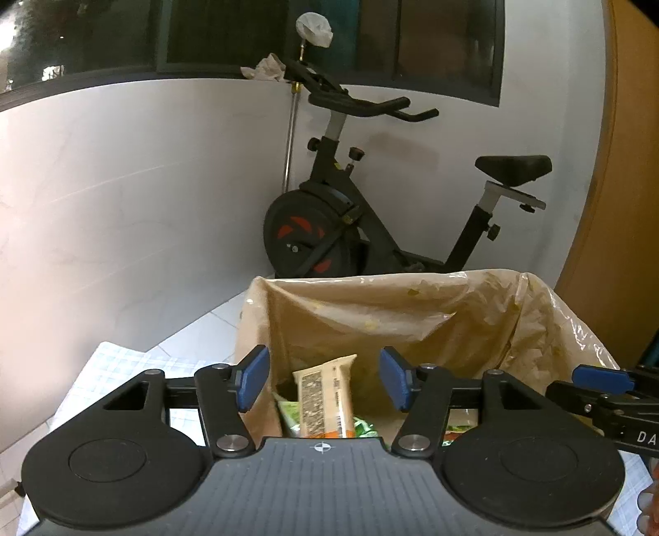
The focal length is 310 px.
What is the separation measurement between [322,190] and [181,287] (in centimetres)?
63.5

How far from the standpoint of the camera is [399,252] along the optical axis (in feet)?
3.387

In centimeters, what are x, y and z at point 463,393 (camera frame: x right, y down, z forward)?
(4.4, 3.9, 8.9)

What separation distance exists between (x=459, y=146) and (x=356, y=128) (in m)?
0.457

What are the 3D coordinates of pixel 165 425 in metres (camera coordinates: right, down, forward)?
(-0.041, 0.037, 0.062)

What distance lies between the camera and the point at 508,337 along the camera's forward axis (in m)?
0.300

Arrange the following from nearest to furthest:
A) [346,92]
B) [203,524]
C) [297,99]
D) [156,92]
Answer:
[203,524]
[156,92]
[346,92]
[297,99]

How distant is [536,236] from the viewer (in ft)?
3.173

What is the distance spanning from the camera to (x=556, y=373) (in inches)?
9.12

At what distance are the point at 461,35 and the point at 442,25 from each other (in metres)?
0.095

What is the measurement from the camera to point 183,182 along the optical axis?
0.932 meters

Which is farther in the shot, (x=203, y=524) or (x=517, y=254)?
(x=517, y=254)

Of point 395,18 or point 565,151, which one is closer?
point 565,151

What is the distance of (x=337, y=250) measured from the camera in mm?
1101

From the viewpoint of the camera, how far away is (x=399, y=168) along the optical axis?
1235 mm

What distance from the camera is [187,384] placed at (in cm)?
9.0

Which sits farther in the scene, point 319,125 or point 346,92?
point 319,125

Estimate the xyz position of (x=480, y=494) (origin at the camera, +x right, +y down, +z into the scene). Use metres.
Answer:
(0.028, 0.041, 0.041)

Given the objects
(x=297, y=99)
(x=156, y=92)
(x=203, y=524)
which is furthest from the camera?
(x=297, y=99)

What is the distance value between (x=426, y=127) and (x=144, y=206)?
1095 mm

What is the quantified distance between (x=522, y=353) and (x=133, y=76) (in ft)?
3.885

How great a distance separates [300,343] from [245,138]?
103.1 centimetres

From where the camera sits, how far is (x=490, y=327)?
0.303 meters
